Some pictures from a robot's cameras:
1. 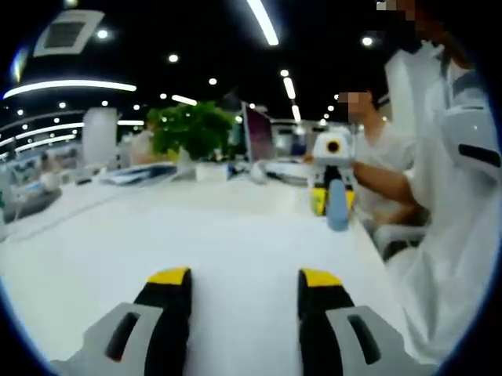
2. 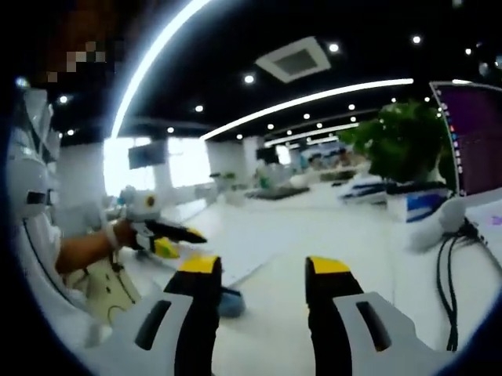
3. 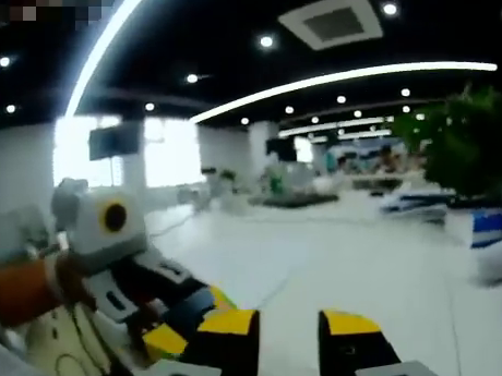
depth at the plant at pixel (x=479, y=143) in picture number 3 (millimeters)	220
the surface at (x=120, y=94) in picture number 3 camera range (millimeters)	3536
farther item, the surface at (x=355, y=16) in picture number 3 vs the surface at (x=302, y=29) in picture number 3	surface at (x=302, y=29) in picture number 3
